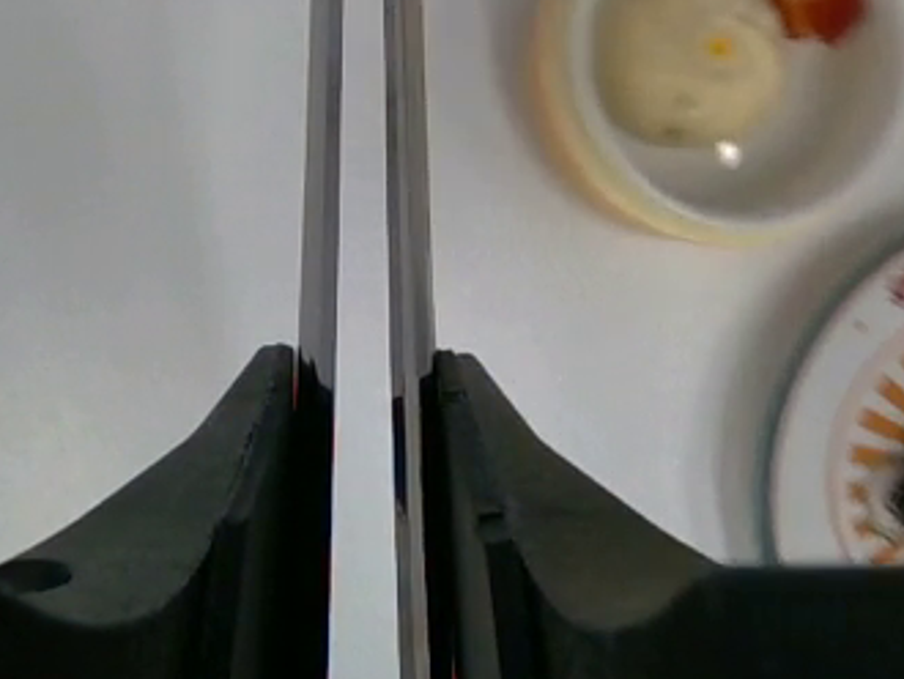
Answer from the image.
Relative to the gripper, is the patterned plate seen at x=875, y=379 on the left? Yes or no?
No.
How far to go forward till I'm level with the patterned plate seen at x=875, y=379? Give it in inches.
4.9 inches.
